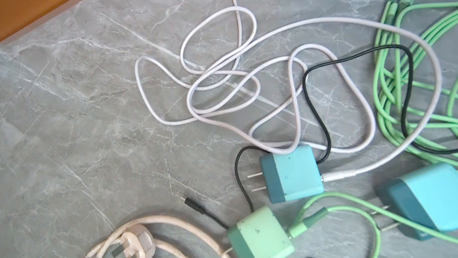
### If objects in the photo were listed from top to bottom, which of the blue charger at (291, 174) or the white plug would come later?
the white plug

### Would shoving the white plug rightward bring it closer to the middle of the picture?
yes

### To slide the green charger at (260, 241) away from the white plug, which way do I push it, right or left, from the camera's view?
right

